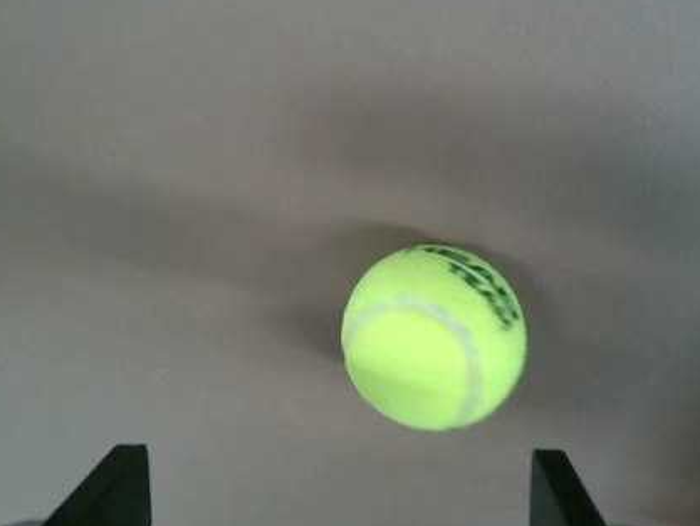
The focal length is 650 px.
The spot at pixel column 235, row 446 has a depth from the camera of 260 mm.
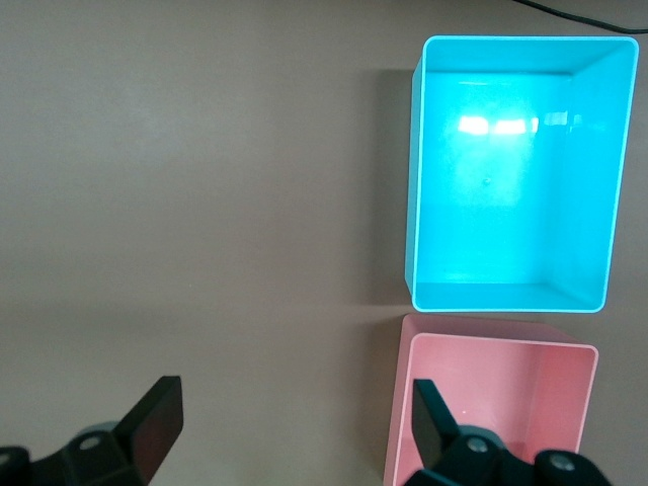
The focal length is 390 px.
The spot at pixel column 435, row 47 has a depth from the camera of 418 mm.
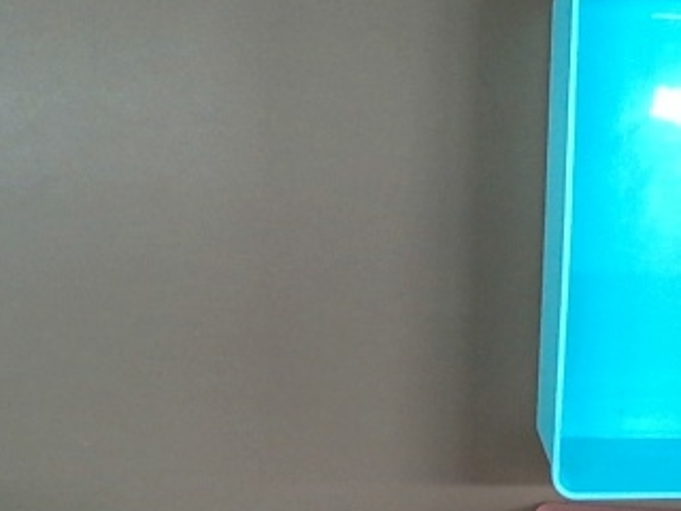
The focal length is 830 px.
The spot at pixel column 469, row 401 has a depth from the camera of 525 mm.
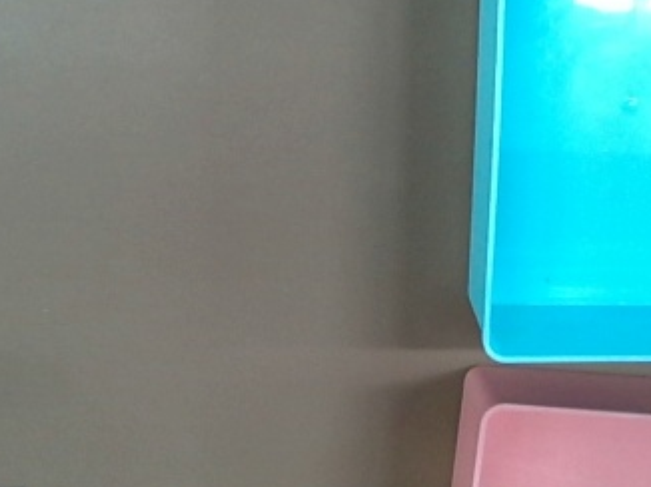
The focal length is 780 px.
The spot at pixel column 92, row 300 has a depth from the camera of 539 mm.
